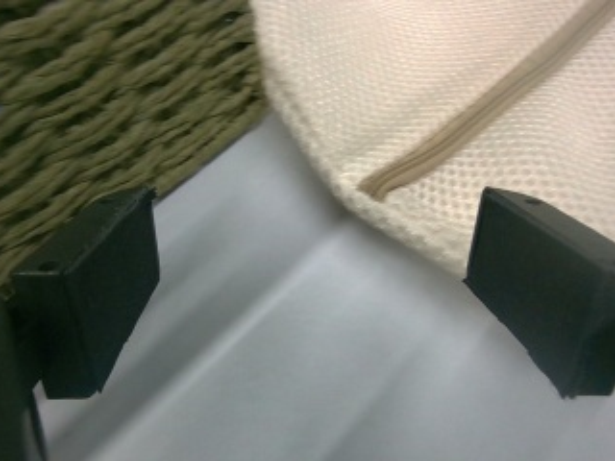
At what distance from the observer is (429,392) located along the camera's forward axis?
114mm

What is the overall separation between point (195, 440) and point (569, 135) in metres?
0.161

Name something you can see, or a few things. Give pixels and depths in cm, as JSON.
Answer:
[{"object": "olive woven basket", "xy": [25, 106], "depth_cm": 9.8}]

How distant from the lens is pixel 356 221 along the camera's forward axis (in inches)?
5.65

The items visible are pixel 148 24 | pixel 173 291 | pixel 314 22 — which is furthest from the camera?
pixel 314 22

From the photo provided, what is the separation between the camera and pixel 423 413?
4.37 inches

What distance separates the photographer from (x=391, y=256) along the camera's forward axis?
0.446 ft

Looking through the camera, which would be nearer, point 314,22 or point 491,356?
point 491,356

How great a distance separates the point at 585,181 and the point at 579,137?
0.086 ft

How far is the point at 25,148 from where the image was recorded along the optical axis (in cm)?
10.3

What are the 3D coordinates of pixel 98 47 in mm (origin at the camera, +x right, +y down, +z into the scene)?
(-53, -46, 103)

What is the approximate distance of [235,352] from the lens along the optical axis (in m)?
0.121

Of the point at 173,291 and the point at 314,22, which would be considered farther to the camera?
the point at 314,22

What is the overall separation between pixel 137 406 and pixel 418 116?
0.139 m

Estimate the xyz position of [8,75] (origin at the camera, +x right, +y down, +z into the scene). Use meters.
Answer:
(-0.068, -0.035, 0.091)

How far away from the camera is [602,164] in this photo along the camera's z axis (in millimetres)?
150

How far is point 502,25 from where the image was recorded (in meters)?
0.194

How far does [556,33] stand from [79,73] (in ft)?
0.638
